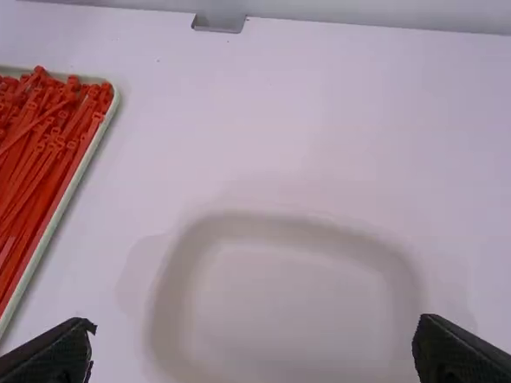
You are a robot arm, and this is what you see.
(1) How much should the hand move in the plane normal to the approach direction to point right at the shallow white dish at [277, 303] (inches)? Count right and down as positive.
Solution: (0.7, 4.2)
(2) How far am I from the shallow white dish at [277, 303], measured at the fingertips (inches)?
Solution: 6.9
